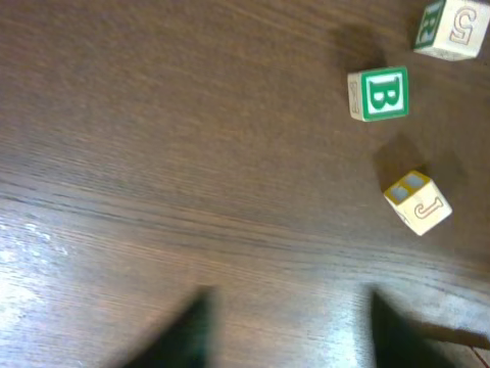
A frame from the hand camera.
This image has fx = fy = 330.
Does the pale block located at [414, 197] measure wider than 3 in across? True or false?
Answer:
false
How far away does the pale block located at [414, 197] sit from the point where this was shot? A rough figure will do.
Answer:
~9 in
